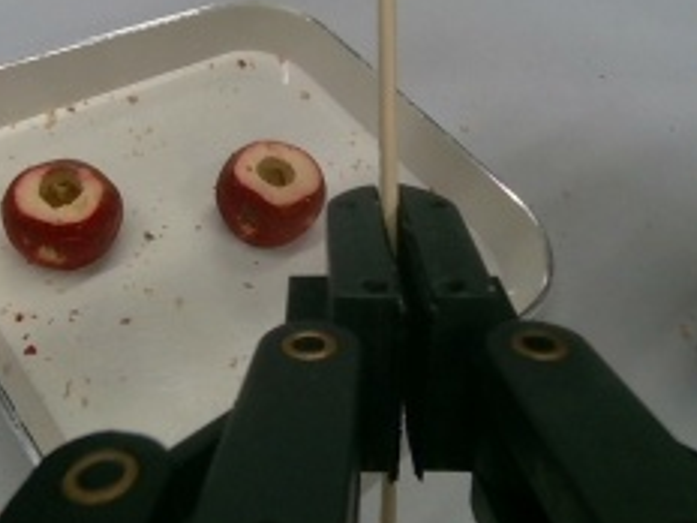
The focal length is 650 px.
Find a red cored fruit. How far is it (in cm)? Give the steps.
Location: (64, 202)
Opposite edges: (21, 173), (102, 254)
Apparent size = sqrt((102 - 21)^2 + (254 - 173)^2) = 115 px
Real size: about 2.9 cm
Distance = focal length * real size / apparent size = 650 * 2.9 / 115 = 16.4 cm
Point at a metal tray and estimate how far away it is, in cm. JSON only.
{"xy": [112, 347], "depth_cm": 16.1}
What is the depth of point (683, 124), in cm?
28.7
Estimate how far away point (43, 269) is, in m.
0.170
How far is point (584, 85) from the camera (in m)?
0.290
